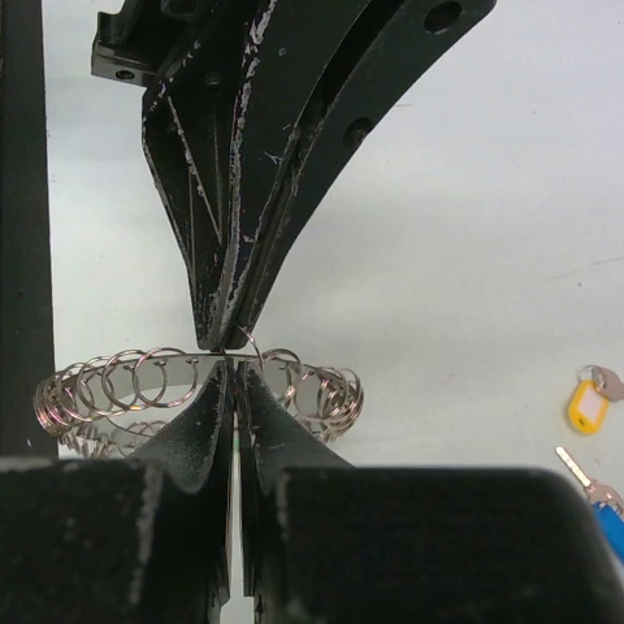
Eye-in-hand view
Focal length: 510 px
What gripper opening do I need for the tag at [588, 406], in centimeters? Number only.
2.4
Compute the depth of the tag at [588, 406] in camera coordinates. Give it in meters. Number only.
0.341
